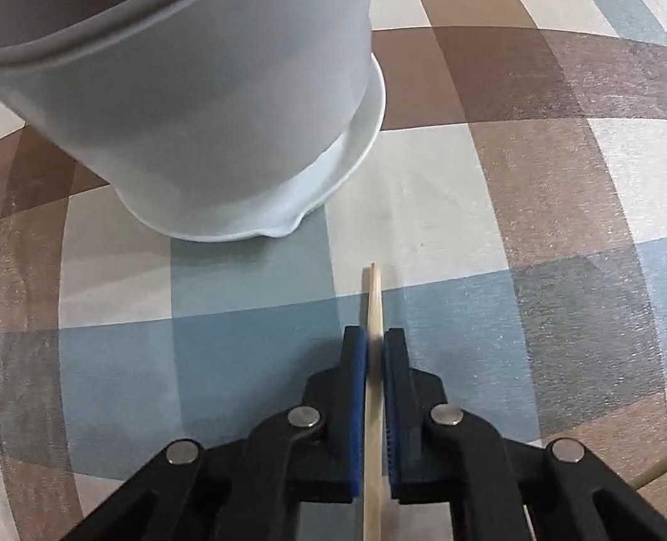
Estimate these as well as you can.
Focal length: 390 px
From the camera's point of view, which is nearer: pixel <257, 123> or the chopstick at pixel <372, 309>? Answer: pixel <257, 123>
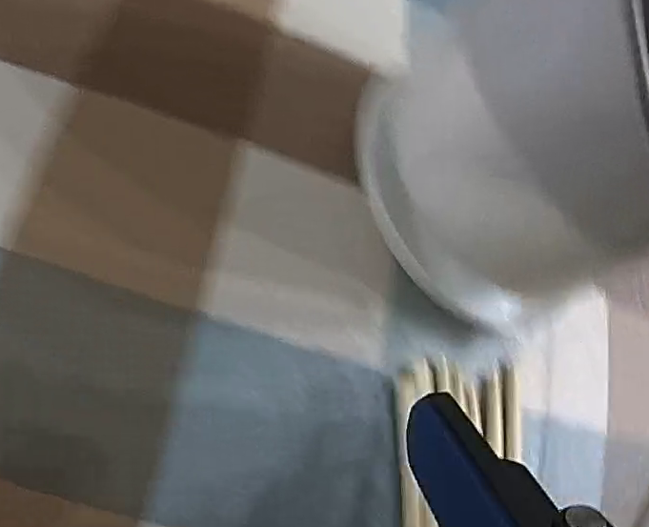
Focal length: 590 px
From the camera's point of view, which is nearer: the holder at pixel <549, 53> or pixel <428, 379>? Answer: the holder at pixel <549, 53>
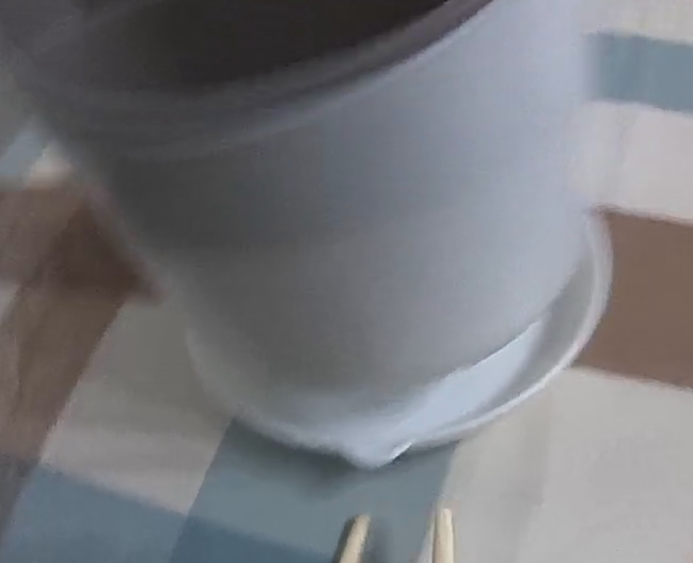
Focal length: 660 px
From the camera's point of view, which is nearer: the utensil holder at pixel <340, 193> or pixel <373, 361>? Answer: the utensil holder at pixel <340, 193>
